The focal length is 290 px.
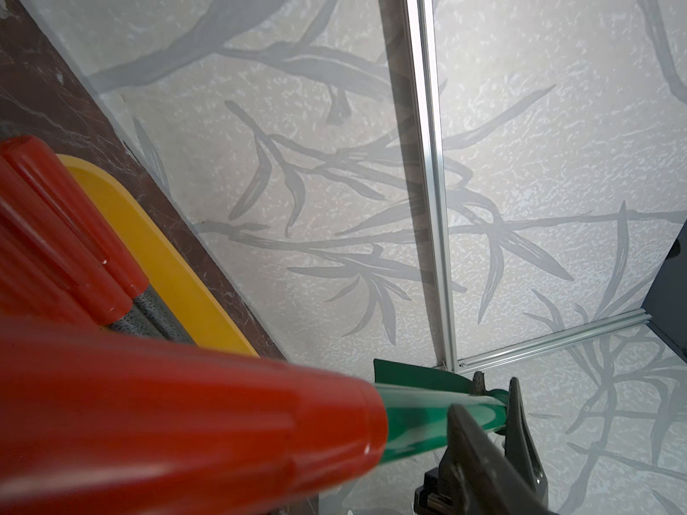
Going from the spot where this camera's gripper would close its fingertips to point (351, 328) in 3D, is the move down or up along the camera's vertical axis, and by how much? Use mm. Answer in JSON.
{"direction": "down", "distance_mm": 110}

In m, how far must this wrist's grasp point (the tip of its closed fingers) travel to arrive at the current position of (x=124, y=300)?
0.21

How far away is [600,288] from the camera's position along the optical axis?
0.69 meters

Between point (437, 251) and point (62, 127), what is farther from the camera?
point (437, 251)

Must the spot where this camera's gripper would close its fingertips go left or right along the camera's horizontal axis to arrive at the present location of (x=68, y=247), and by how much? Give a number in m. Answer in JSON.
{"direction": "left", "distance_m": 0.169}

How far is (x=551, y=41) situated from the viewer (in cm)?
37.6

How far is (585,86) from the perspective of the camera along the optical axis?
0.41 meters

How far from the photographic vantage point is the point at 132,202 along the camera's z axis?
0.869 ft

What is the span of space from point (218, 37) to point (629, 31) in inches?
21.76

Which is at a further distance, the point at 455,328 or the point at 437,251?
the point at 455,328

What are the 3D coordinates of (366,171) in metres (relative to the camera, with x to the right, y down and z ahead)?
(0.040, -0.131, 0.472)

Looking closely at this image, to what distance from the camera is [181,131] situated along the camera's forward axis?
0.42 metres

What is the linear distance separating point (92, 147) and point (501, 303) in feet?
2.58

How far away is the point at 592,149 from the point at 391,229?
0.38m

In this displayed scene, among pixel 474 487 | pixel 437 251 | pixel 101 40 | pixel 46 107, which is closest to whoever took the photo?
pixel 474 487

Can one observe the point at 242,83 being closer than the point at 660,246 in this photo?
Yes

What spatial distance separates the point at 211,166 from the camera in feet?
1.47

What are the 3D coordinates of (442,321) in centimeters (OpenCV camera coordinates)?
(23.2, 13.9, 65.2)

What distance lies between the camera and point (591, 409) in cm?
65.9

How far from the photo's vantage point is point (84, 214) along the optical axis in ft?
0.66

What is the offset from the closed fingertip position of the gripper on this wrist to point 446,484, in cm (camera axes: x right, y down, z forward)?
(6.9, 10.8, 11.4)

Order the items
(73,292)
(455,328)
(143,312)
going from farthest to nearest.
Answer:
1. (455,328)
2. (143,312)
3. (73,292)

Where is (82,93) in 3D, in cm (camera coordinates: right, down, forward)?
(-28.0, -16.7, 33.8)

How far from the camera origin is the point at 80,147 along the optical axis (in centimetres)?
31.9

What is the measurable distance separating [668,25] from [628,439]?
75.5cm

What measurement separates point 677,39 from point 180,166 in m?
0.74

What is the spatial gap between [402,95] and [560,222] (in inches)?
16.52
